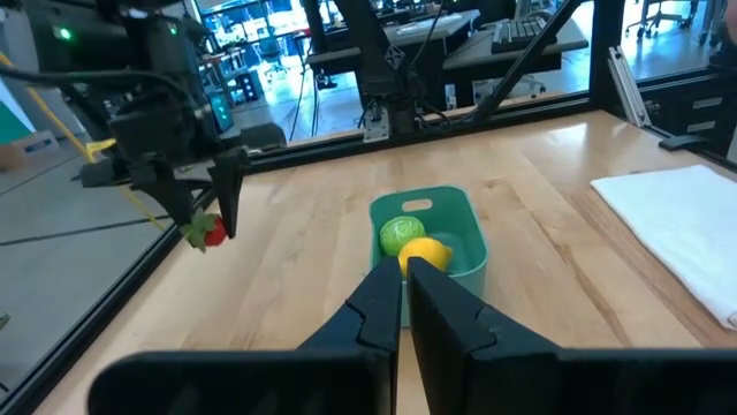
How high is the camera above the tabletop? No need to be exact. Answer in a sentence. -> The camera is 24 centimeters above the tabletop.
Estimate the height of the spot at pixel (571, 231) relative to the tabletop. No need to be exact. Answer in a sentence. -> The spot at pixel (571, 231) is 0 centimeters above the tabletop.
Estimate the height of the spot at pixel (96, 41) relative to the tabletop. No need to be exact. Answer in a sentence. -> Measured up from the tabletop, the spot at pixel (96, 41) is at 26 centimeters.
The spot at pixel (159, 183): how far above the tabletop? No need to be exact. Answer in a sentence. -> Relative to the tabletop, the height of the spot at pixel (159, 183) is 15 centimeters.
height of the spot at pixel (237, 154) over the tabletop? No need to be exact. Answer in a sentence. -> The spot at pixel (237, 154) is 15 centimeters above the tabletop.
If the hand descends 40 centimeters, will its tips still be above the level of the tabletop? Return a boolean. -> false
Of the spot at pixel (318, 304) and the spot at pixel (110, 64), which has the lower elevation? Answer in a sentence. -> Of the spot at pixel (318, 304) and the spot at pixel (110, 64), the spot at pixel (318, 304) is lower.
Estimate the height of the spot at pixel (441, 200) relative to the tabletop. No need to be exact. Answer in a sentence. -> Measured up from the tabletop, the spot at pixel (441, 200) is at 5 centimeters.
